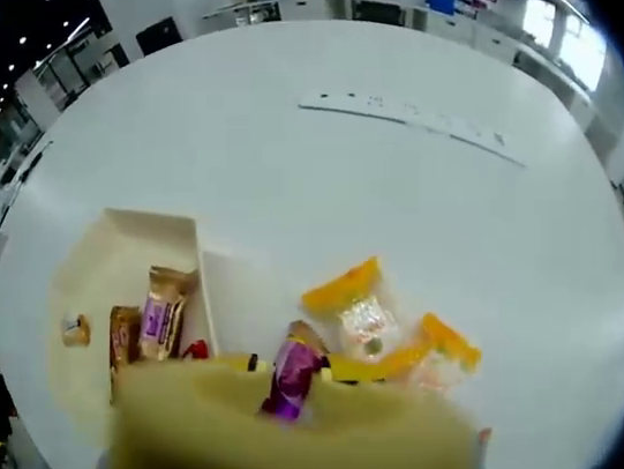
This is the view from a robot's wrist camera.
How far is the spot at pixel column 362, row 47 beyond the spot at pixel column 459, row 121 as seen from the camera? (Unit: centimetres)
About 13.2 cm.
The spot at pixel column 426, row 121 — depth? (Unit: centimetres)
Approximately 23.4 cm.
Less than 5 cm from the camera: is that where the spot at pixel column 400, row 379 is?
no
What distance is the spot at pixel column 202, row 307 from the camera at? (Unit: centimetres)
Its depth is about 14.1 cm.
